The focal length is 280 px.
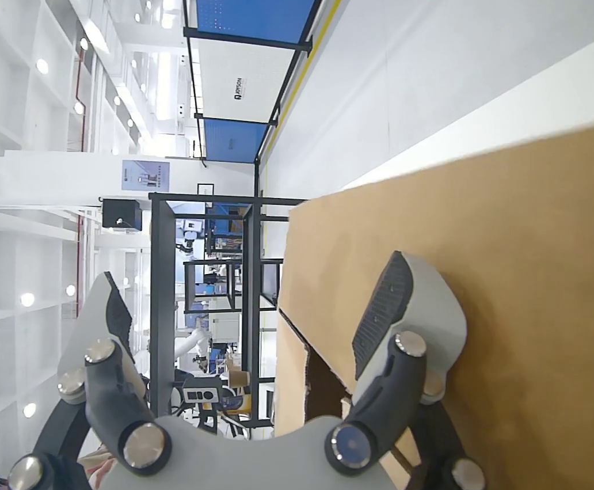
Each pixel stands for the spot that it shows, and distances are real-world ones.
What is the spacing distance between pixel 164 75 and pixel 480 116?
612.5 cm

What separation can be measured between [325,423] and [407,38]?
5.700 feet

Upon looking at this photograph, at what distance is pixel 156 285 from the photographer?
2.812 feet

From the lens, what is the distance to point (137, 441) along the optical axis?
0.054 metres

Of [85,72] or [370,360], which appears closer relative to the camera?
[370,360]

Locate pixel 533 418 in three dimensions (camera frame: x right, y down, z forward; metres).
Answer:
(0.067, 0.049, 0.081)

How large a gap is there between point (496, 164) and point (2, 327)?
5.226m

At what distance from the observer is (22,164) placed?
3036mm

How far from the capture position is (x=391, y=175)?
39.7 centimetres

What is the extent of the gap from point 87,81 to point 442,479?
6148mm

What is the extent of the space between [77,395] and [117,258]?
6188 mm

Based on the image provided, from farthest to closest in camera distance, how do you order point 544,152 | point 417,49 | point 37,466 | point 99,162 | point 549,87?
point 99,162 → point 417,49 → point 549,87 → point 544,152 → point 37,466

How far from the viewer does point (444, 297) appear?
0.087 metres

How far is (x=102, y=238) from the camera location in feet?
15.498

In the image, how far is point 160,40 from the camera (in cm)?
433.0

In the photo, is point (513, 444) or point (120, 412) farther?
point (513, 444)

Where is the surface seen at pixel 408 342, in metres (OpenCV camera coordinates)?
(0.029, 0.026, 0.076)

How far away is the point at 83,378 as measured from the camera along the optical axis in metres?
0.069

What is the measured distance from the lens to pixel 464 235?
105 millimetres

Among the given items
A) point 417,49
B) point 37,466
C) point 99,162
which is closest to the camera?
point 37,466

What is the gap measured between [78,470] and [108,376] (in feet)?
0.077

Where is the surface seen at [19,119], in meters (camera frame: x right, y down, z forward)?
(-3.824, -1.741, 3.238)

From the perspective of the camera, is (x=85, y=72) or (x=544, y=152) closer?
(x=544, y=152)
